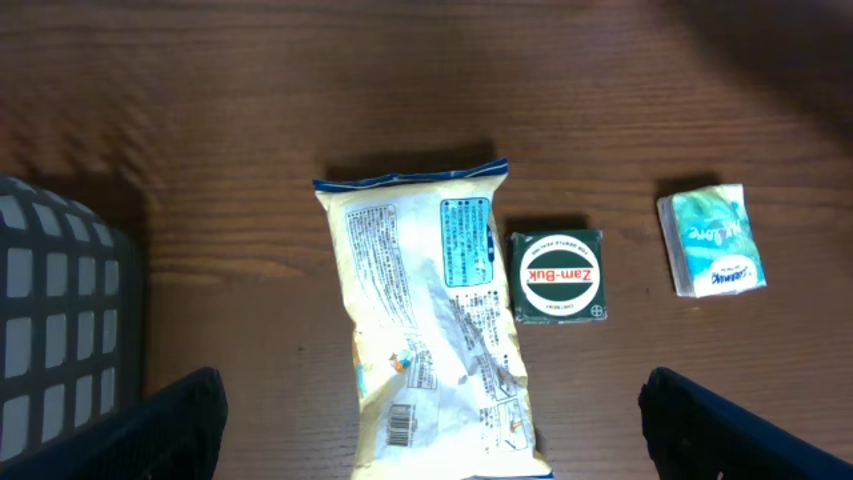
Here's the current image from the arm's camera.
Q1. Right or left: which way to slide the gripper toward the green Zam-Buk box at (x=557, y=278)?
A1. right

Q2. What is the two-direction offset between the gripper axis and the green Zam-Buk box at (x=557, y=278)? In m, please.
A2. 0.088 meters to the right and 0.082 meters down

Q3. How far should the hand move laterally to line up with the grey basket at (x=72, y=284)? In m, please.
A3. 0.196 meters to the left

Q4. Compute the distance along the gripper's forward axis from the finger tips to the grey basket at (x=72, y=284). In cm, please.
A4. roughly 12.9 centimeters

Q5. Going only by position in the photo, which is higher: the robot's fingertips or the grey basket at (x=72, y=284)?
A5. the grey basket at (x=72, y=284)

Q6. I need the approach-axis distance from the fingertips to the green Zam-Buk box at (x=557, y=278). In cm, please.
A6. roughly 18.5 centimeters

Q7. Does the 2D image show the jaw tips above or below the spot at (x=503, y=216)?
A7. below

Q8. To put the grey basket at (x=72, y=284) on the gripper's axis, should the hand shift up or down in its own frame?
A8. down

